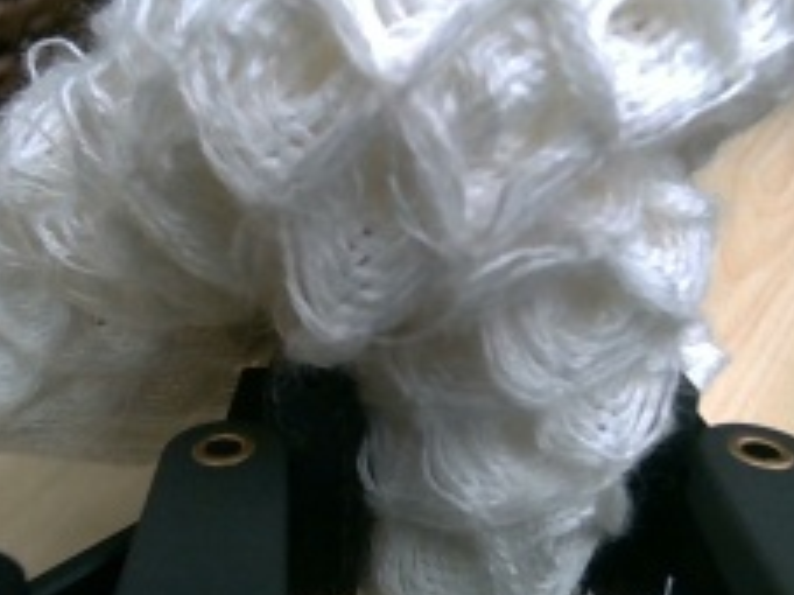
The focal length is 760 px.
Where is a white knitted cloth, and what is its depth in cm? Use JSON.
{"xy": [390, 110], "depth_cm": 5.7}
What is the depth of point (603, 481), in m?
0.07
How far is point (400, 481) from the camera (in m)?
0.07
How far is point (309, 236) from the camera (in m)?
0.06
